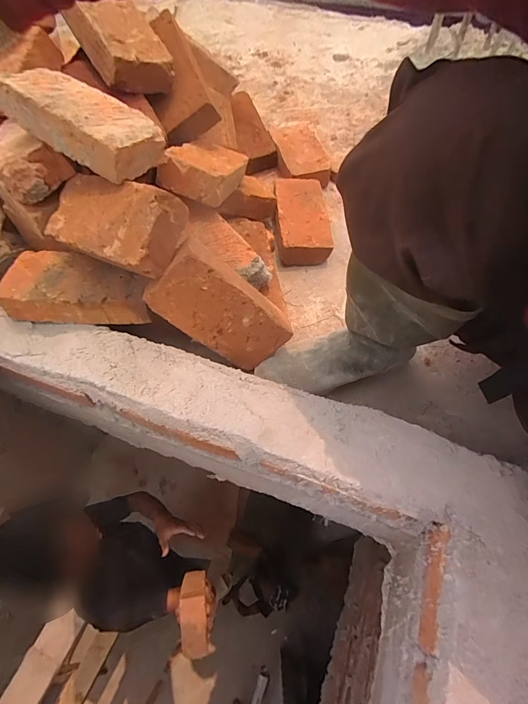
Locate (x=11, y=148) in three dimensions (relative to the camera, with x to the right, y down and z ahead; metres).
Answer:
(-0.366, -0.295, 0.529)

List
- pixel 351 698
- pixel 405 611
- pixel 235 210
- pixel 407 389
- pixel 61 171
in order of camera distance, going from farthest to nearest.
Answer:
pixel 351 698, pixel 235 210, pixel 407 389, pixel 61 171, pixel 405 611

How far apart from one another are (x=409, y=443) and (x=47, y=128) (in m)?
0.601

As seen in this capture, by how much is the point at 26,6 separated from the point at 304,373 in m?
0.492

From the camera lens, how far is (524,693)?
32.5 cm

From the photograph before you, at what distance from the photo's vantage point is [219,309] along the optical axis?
519mm

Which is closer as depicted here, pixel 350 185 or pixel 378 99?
pixel 350 185

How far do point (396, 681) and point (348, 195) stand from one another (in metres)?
0.540

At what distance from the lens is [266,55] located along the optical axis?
1.330 metres

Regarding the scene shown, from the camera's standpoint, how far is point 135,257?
0.451m

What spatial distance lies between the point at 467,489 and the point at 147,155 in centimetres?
58.0

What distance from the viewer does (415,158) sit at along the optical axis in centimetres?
23.5

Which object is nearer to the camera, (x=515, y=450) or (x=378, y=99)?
(x=515, y=450)

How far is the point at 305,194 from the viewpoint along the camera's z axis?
81.5 cm

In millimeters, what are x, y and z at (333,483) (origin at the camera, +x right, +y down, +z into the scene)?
(82, 157, 435)

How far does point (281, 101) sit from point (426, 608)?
1321 millimetres

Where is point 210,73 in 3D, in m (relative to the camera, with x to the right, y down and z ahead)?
(-0.114, -0.599, 0.786)

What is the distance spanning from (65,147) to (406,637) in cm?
74.8

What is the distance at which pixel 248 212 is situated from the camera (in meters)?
0.758

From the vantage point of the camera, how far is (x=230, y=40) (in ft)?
4.496

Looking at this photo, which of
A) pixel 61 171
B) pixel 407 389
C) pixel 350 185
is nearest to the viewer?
pixel 350 185

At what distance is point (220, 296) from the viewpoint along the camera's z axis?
505 mm

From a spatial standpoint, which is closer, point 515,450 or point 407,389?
point 515,450
